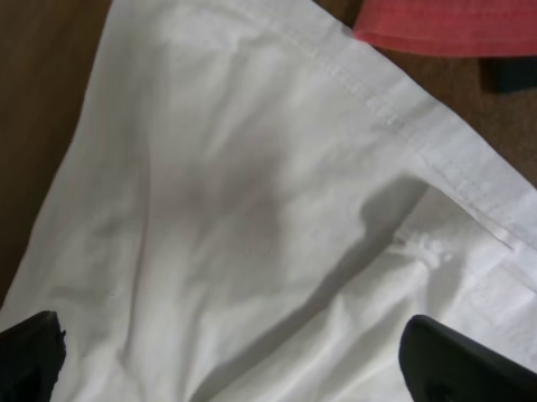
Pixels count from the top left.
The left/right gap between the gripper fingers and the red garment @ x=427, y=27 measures 7.6 centimeters right.
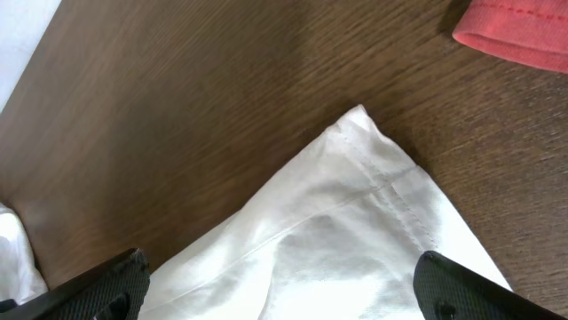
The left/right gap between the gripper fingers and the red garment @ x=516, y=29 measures 7.6 centimeters right.
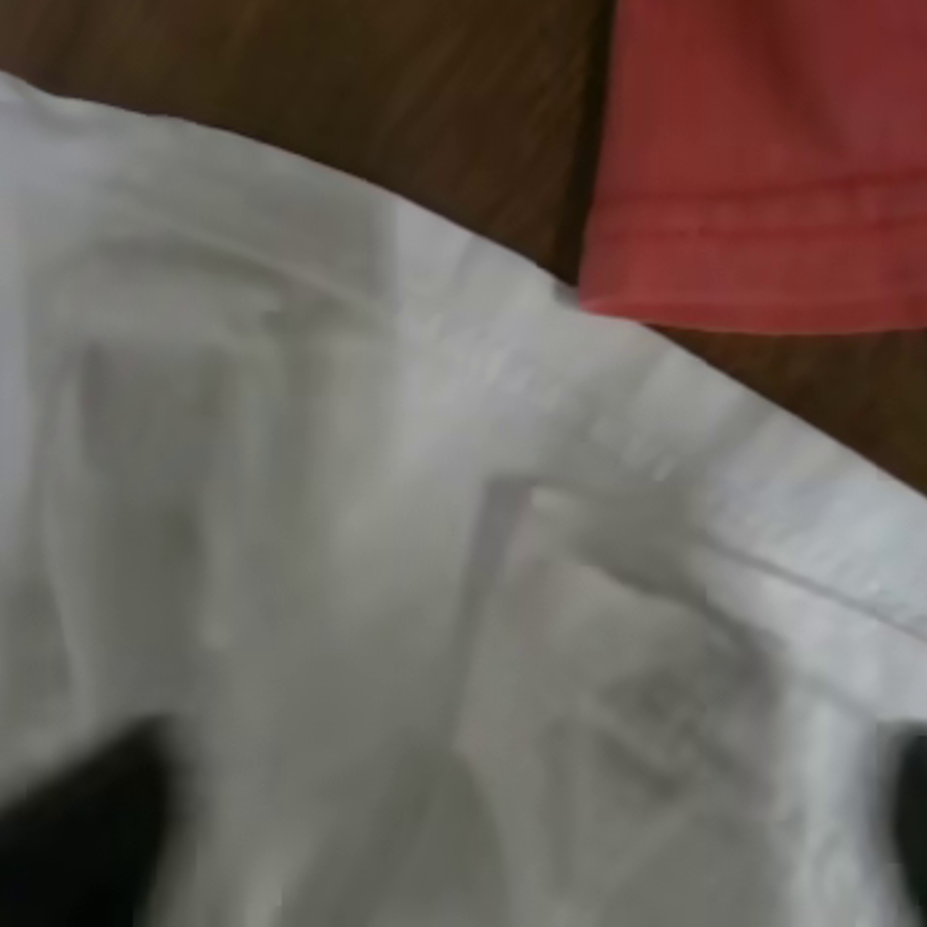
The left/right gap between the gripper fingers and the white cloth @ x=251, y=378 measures 5.3 centimeters left.
